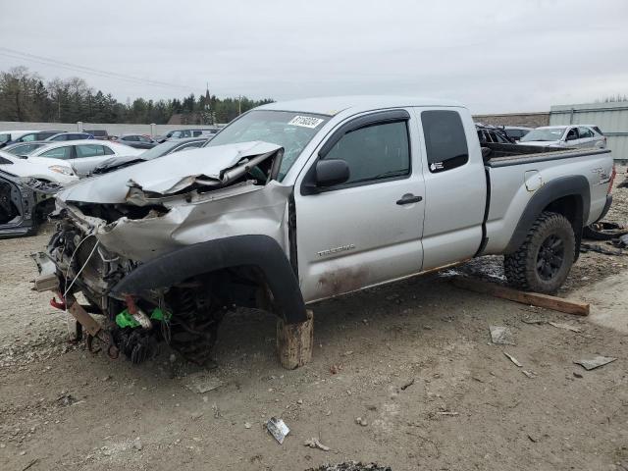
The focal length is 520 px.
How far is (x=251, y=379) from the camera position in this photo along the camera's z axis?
3.73 metres

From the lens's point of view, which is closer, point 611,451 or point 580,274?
point 611,451

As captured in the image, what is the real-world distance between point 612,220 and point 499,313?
20.5ft

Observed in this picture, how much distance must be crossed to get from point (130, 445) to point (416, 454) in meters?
1.64

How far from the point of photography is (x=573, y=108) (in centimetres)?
2878

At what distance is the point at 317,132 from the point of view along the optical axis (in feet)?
12.2

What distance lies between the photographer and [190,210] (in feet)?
9.74

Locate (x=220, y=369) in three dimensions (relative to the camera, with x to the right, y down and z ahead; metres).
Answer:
(-0.70, 1.00, 3.87)

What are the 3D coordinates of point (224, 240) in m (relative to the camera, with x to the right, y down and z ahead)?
(-0.53, 0.03, 3.09)

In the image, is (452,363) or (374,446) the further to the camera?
(452,363)

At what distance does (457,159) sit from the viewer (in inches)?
173

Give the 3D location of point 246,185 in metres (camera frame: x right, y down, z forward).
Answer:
(-0.42, -0.31, 3.23)

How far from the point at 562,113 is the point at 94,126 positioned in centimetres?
3636

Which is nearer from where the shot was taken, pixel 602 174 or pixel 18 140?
pixel 602 174

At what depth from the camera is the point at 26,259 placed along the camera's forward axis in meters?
7.10

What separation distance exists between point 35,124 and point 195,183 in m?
44.2

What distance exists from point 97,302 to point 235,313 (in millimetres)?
1571

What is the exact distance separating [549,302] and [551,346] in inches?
31.9

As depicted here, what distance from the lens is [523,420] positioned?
3.23 metres

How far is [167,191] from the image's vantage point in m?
2.91

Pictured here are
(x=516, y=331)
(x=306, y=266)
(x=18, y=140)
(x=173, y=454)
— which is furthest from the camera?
(x=18, y=140)

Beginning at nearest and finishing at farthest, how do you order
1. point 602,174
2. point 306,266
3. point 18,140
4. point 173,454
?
point 173,454
point 306,266
point 602,174
point 18,140

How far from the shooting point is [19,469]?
2811 millimetres
